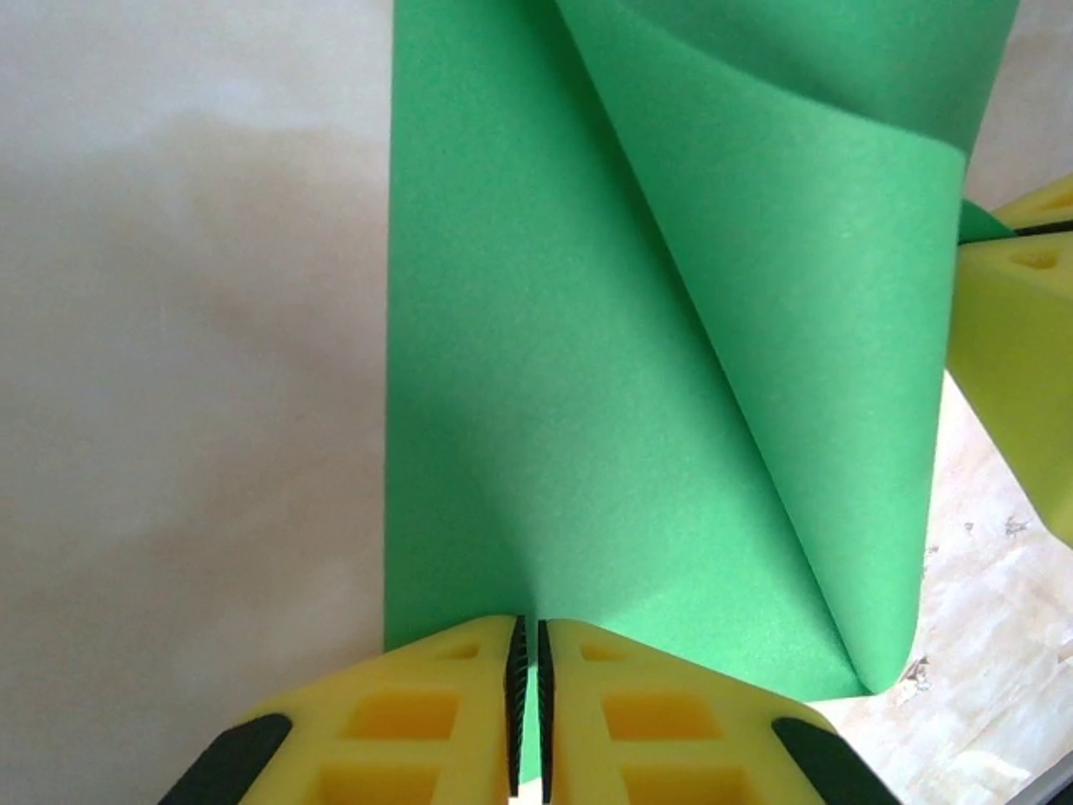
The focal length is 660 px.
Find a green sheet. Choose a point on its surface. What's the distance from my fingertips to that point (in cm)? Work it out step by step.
Where the fingertips would meet: pixel (531, 649), depth ≈ 9.4 cm
Green sheet: pixel (676, 213), depth ≈ 7.2 cm
Forward = object depth - fingertip depth = 7.2 - 9.4 = -2.2 cm
Right of the fingertips ≈ 1.6 cm
Down from the fingertips ≈ -5.6 cm
Total distance = √(forward² + right² + down²) = √((-2.2)² + 1.6² + (-5.6)²) = 6.2 cm
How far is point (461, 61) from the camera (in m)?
0.06
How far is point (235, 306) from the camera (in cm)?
6.2
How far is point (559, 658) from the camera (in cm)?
7.7
